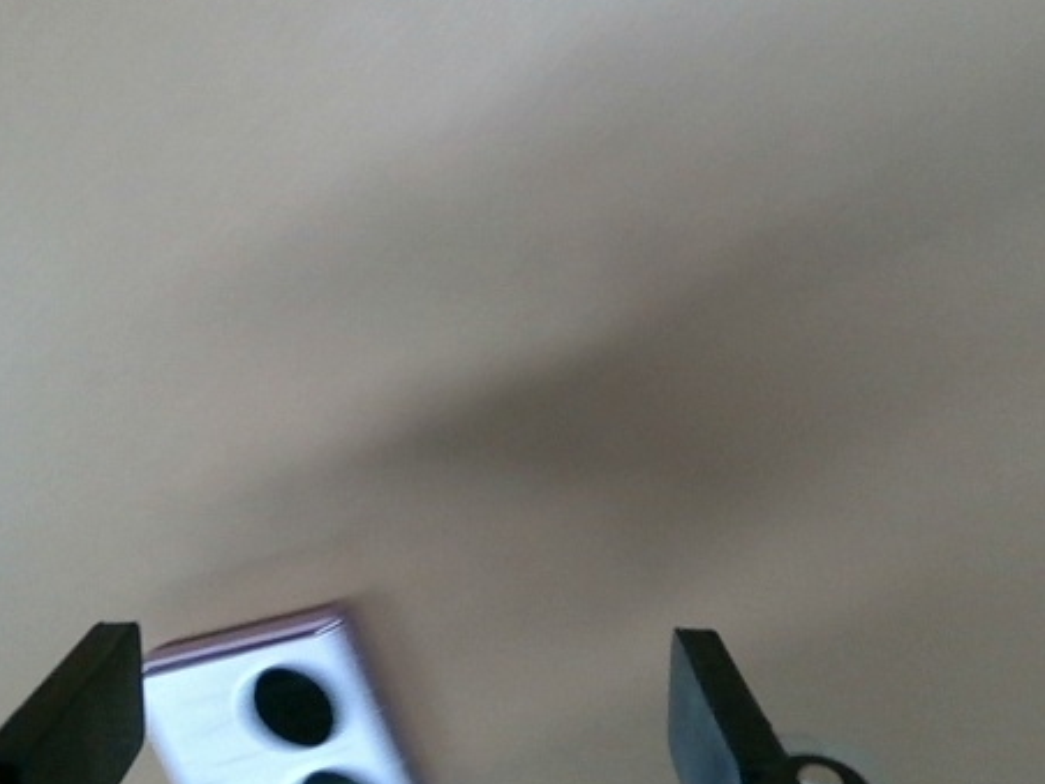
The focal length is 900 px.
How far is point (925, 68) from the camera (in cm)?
22.5
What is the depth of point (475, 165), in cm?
24.5
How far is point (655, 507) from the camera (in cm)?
26.6
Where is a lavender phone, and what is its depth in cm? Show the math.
Pixel: (290, 731)
Edges: (167, 772), (388, 719)
Size in the image = √((388 - 167)² + (772 - 719)²) = 227 px
Actual size ≈ 7.7 cm
Distance = focal length · actual size / size in the image = 900 · 7.7 / 227 = 30.5 cm
